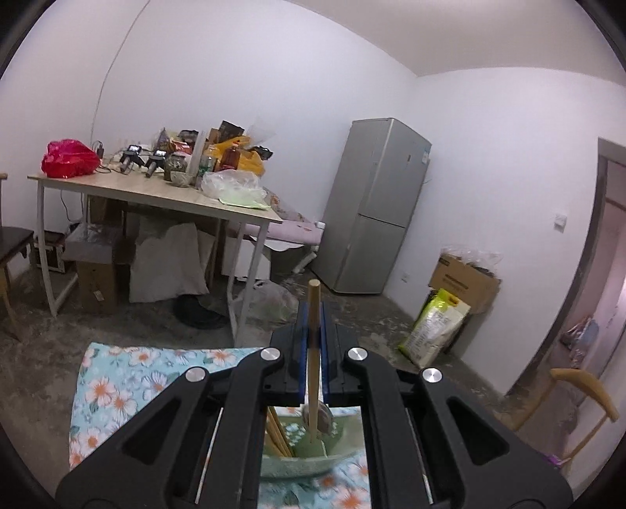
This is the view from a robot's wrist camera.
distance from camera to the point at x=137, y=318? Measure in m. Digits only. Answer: 0.989
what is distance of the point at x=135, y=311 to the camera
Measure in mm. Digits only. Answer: 1025
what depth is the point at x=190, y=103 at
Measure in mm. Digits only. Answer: 1564
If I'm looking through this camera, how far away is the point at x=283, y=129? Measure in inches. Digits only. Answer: 78.0
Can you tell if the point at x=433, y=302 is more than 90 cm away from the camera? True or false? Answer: True
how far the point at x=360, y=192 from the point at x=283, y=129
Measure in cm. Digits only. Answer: 90.6
